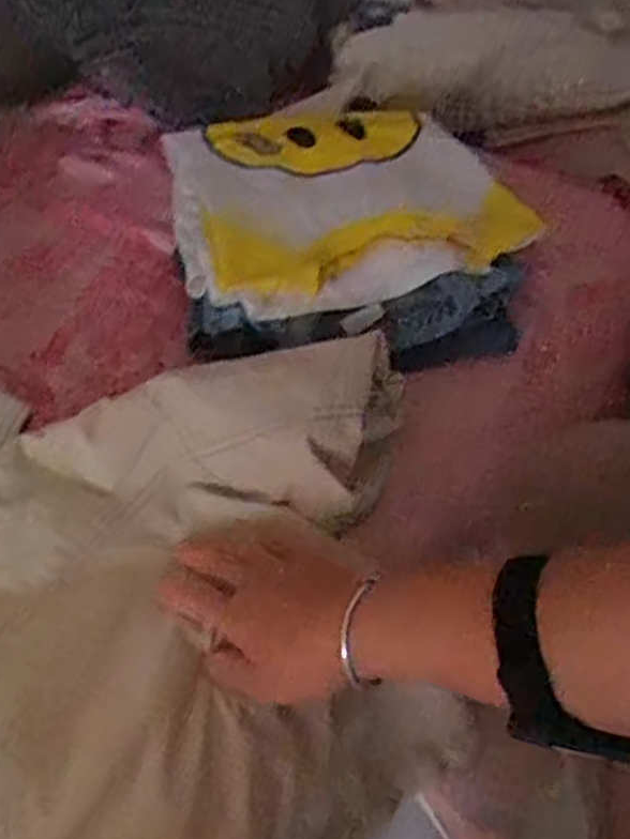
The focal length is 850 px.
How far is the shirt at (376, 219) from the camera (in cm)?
70.0
